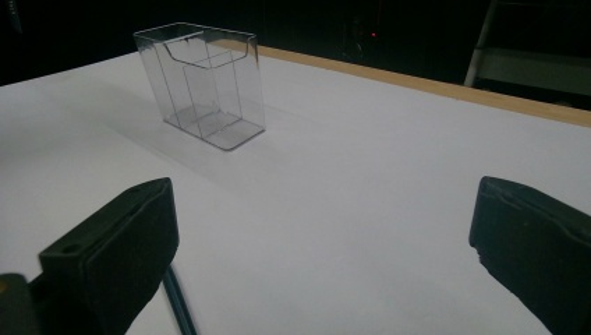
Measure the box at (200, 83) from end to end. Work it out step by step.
Physical size ≈ 13.3 cm
Opposite edges: (194, 25), (207, 141)
Size in pixels = sqrt((207 - 194)^2 + (141 - 25)^2) = 117 px
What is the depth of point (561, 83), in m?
1.368
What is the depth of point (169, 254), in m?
0.078
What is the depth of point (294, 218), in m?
0.233
